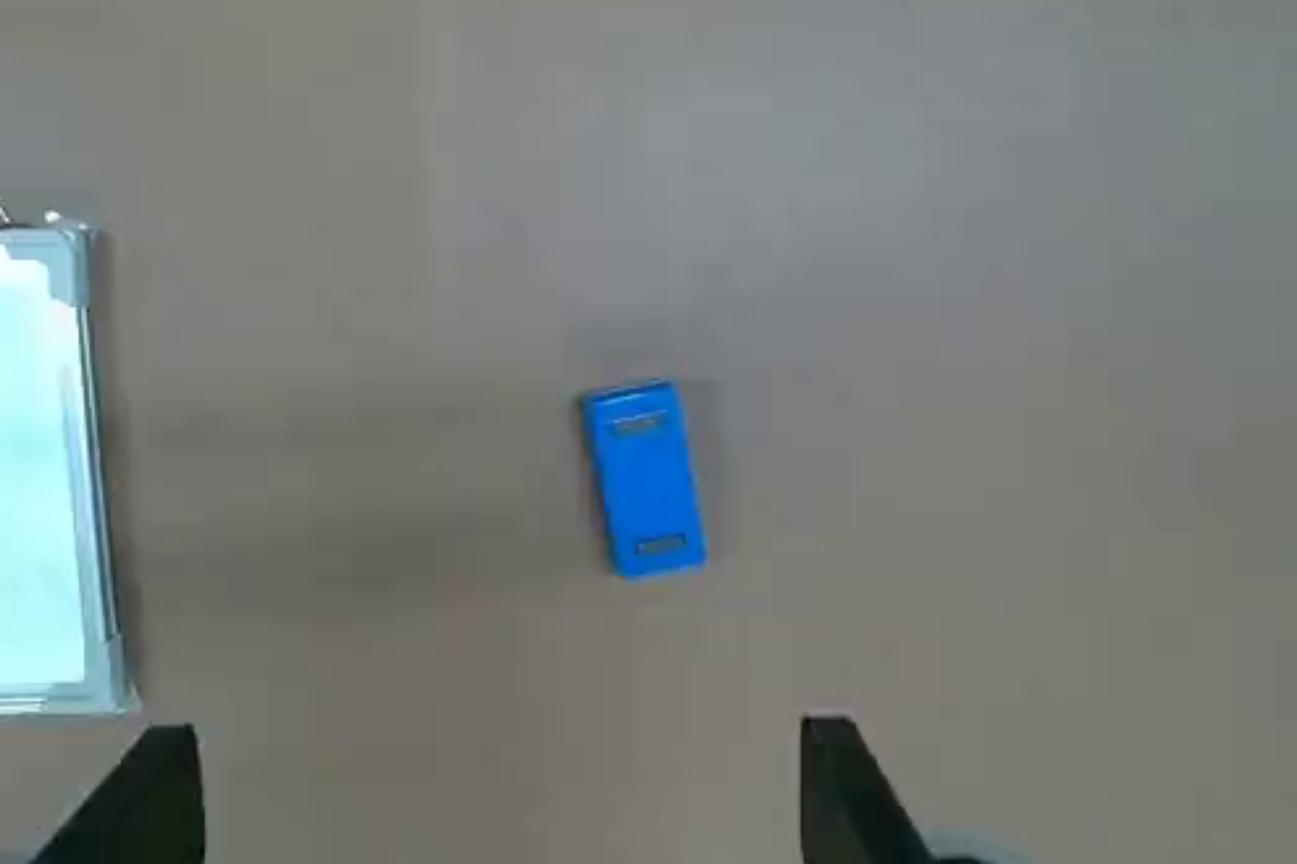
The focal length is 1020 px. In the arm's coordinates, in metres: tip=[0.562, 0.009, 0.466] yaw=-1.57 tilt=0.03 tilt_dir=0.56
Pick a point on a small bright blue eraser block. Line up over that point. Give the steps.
Small bright blue eraser block: at (634, 424)
Going straight down, the gripper lands at: (564, 389)
Error right in the image ≈ 0.040 m
Error up in the image ≈ -0.016 m
Image right, in the arm's axes = (cos(yaw), sin(yaw)) = (cos(-1.57), sin(-1.57)) = (0.001, -1.000)
Image up, in the arm's axes = (-sin(yaw), cos(yaw)) = (1.000, 0.001)
Move = error right · image right + error up · image up = 0.040 · (0.001, -1.000) + (-0.016) · (1.000, 0.001) = (-0.016, -0.040) m
New position = tip + move = (0.562, 0.009) + (-0.016, -0.040) = (0.546, -0.031) m
Length of the move = √((-0.016)² + (-0.040)²) = 0.043 m
Lined up to begin with (within 0.02 m)? 0.043 ≥ 0.02, so no
